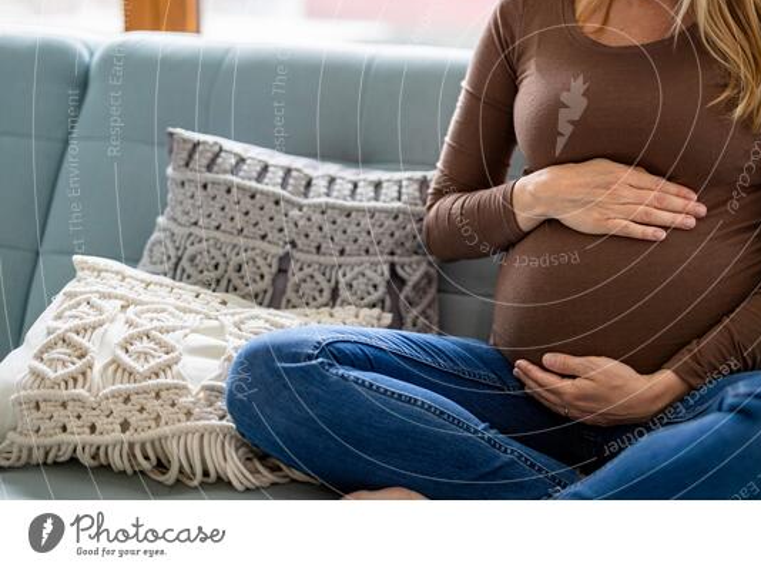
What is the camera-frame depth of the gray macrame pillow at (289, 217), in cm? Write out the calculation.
Opposite edges: (145, 243), (438, 296)
Actual span across the line of sight ≈ 31.4 cm
Span in pixels = √((438 - 145)² + (296 - 243)²) = 298 px
Focal length ≈ 2870 px
Depth = focal length × actual span / span in pixels = 2870 × 31.4 / 298 = 302.4 cm
